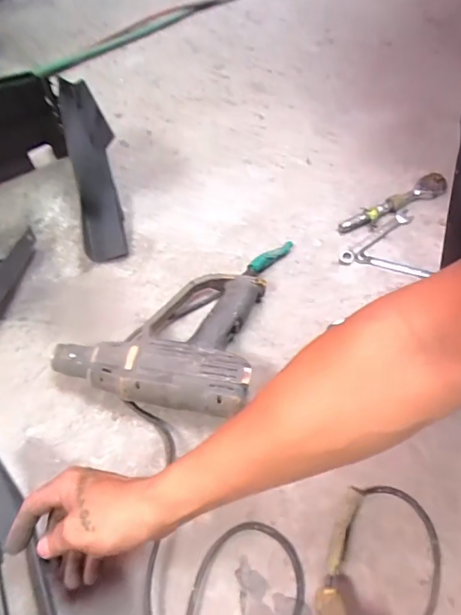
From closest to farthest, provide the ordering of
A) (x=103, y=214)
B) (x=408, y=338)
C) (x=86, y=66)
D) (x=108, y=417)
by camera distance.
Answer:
(x=408, y=338)
(x=108, y=417)
(x=103, y=214)
(x=86, y=66)

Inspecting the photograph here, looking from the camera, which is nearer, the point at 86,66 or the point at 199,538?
the point at 199,538

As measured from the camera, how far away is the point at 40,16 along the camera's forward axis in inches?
36.54

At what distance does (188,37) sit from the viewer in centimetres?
87.7

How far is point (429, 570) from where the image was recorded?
487 millimetres

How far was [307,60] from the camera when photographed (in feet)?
2.844

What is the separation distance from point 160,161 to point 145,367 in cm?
38.6

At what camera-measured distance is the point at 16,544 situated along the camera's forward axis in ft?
1.335

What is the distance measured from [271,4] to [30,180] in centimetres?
62.0

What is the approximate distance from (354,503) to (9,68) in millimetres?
915

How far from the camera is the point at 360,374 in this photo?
0.298 m

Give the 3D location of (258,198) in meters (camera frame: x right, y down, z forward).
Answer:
(0.044, -0.171, 0.726)

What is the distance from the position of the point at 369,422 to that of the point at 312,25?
85.1 cm

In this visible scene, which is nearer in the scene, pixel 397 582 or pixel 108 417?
pixel 397 582

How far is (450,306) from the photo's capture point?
0.852ft

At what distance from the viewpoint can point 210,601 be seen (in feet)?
1.537

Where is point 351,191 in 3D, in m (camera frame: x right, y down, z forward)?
(0.190, -0.182, 0.730)

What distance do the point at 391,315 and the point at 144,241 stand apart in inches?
18.10

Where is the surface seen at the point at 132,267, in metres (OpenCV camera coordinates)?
(-0.139, -0.056, 0.657)

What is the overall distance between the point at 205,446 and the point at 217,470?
0.020 m

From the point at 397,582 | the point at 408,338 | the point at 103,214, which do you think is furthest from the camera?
the point at 103,214

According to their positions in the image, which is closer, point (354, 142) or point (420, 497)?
point (420, 497)

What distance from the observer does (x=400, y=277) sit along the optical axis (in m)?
0.659
